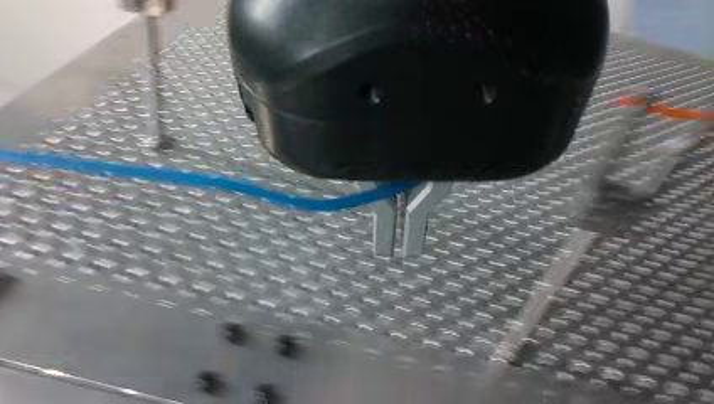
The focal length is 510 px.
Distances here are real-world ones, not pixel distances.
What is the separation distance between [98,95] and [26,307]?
23.1 centimetres

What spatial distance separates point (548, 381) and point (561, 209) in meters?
0.173

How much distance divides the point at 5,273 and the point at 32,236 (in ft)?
0.108

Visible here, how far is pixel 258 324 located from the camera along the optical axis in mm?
291

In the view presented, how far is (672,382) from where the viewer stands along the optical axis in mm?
309

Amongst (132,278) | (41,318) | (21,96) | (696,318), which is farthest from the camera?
(21,96)

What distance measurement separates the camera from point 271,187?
1.264 feet

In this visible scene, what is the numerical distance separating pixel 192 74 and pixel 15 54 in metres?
1.409

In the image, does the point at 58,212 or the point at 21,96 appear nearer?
the point at 58,212

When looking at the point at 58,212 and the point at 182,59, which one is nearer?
the point at 58,212

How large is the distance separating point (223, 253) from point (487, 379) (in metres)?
0.178

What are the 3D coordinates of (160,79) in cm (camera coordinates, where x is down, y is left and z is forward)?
(-12.8, 18.7, 47.6)

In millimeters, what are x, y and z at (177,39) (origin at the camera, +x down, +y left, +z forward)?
(-189, 196, 544)

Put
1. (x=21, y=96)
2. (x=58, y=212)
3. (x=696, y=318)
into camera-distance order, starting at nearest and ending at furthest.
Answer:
1. (x=58, y=212)
2. (x=696, y=318)
3. (x=21, y=96)

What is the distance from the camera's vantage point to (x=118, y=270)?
0.303m

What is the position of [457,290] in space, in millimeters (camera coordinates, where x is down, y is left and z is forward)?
(48, -62, 337)

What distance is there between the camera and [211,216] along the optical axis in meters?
0.351

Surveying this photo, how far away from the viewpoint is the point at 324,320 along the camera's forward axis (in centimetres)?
30.3

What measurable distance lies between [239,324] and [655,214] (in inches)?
14.19

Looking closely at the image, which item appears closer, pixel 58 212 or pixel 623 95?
pixel 58 212

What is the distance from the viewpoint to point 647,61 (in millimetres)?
717

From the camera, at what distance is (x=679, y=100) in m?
0.636

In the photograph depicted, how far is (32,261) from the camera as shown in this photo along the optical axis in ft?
0.977
